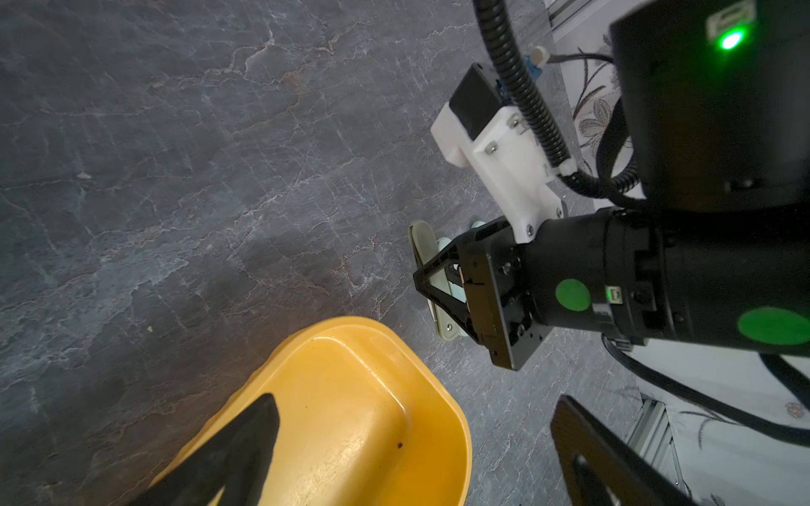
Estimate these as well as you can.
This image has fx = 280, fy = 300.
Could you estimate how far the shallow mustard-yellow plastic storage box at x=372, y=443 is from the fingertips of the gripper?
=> 16.5 centimeters.
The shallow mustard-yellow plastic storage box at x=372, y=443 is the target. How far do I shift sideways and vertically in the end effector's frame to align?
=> Left by 3.0 centimeters, down by 14.4 centimeters.
